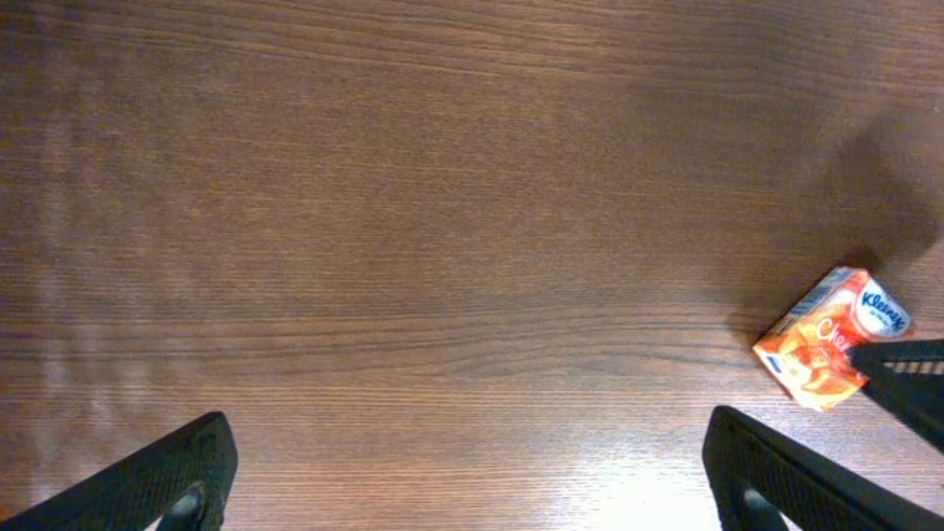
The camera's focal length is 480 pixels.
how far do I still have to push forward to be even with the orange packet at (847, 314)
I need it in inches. 6.5in
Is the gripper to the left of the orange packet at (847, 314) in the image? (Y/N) Y
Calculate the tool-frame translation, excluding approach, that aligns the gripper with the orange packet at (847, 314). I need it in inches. right by 8.5in / down by 2.9in
